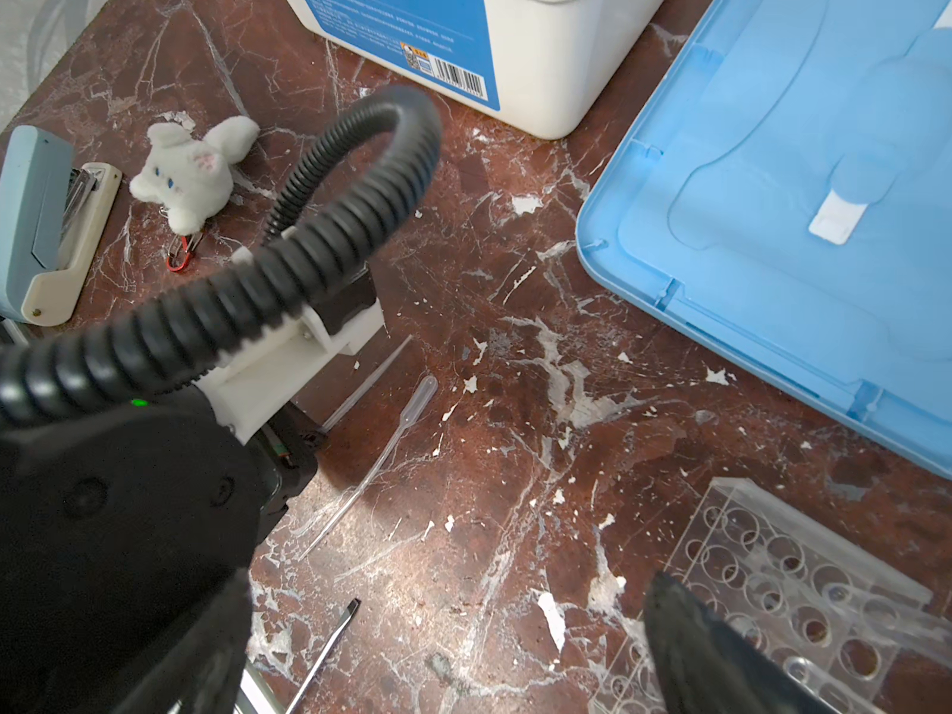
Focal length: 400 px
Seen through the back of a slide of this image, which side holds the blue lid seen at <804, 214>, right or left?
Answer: left
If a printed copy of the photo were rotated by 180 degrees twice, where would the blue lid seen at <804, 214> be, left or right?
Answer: right
